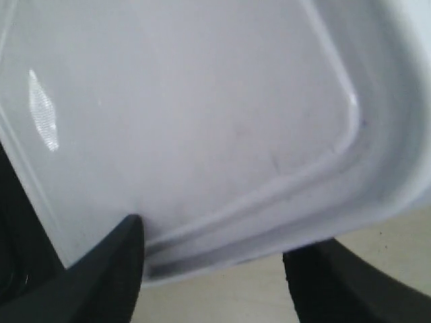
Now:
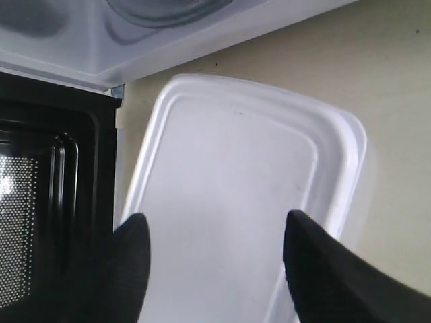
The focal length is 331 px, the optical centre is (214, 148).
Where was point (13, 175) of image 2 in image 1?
out of view
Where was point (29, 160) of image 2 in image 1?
out of view
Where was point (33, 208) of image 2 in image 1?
out of view
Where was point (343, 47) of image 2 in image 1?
out of view
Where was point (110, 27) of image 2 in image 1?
out of view
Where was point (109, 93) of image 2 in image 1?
out of view
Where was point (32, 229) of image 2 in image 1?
out of view
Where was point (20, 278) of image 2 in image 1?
out of view
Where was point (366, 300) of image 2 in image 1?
on the gripper
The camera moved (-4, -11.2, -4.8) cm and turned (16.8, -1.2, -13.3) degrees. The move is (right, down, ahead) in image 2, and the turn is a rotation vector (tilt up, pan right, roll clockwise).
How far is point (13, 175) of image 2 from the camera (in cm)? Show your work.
Match in image 1: out of view, so can't triangulate
Depth ~ 27.2 cm
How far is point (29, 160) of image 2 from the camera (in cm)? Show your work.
Match in image 1: out of view, so can't triangulate
Depth ~ 28.1 cm
